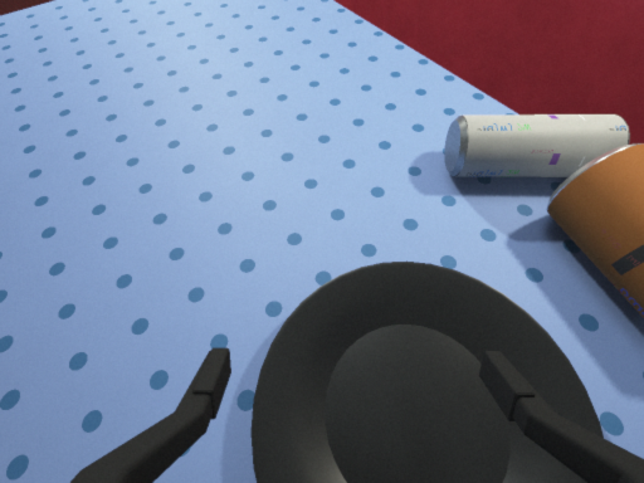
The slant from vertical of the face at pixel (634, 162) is 77°.
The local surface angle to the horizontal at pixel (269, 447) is 23°.
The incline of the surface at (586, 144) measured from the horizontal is 44°.
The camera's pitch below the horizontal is 58°.
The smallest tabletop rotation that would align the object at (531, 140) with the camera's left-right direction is 3°.
